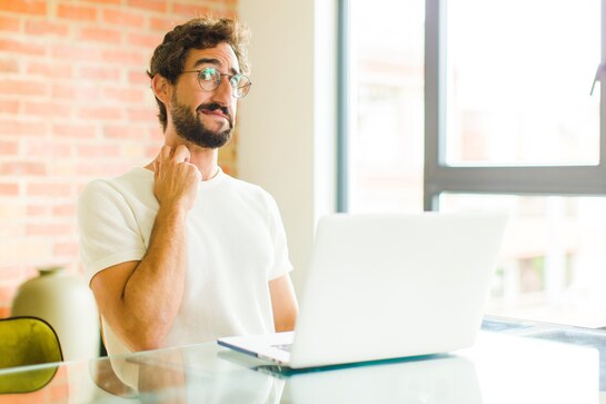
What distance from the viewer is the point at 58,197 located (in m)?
3.46

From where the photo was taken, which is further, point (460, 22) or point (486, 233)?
point (460, 22)

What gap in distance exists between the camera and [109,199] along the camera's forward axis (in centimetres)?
207

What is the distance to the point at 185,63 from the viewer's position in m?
2.31

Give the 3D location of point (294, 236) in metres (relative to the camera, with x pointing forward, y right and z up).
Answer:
(3.81, -0.04, -0.15)

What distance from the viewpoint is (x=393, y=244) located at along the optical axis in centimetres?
140

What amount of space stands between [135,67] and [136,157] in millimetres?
373

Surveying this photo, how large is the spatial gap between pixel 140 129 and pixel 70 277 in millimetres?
770

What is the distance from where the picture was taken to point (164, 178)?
2.15 meters

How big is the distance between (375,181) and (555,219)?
9.83ft

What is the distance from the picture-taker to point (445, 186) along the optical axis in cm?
344

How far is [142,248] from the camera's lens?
2067 mm

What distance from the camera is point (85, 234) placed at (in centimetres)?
204

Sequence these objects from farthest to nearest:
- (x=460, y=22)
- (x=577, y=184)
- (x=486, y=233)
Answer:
(x=460, y=22) → (x=577, y=184) → (x=486, y=233)

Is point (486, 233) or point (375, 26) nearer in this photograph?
point (486, 233)

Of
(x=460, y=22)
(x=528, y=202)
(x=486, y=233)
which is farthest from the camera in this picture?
(x=528, y=202)

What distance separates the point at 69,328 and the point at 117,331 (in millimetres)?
1204

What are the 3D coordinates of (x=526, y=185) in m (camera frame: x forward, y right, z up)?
(3.15, 0.79, 0.06)

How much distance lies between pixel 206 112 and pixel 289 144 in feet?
5.13

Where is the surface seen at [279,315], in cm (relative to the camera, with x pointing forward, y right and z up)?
(233, -6, -30)

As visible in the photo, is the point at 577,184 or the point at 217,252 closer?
the point at 217,252

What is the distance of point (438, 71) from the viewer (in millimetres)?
3459

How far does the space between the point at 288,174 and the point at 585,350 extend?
7.66ft
